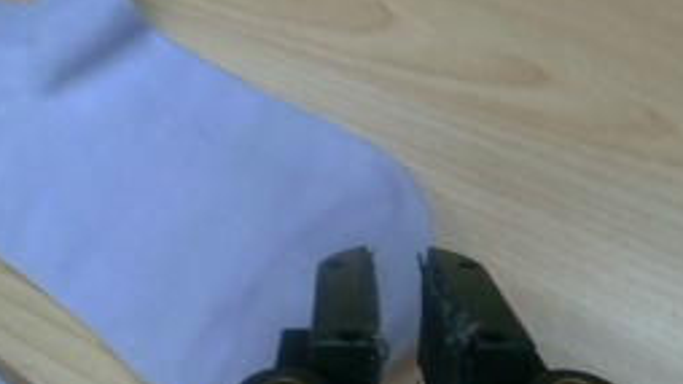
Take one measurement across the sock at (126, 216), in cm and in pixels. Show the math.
True size ~ 8.2 cm
Edge pixels: (65, 306), (225, 74)
Size in the image = sqrt((225 - 65)**2 + (306 - 74)**2) = 282 px
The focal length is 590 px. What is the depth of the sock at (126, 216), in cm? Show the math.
Depth = focal length * true size / size in the image = 590 * 8.2 / 282 = 17.2 cm
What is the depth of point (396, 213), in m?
0.161
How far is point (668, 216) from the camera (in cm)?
15.6
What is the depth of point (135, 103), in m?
0.176
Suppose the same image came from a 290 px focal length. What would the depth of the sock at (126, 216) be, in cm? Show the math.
Depth = focal length * true size / size in the image = 290 * 8.2 / 282 = 8.4 cm
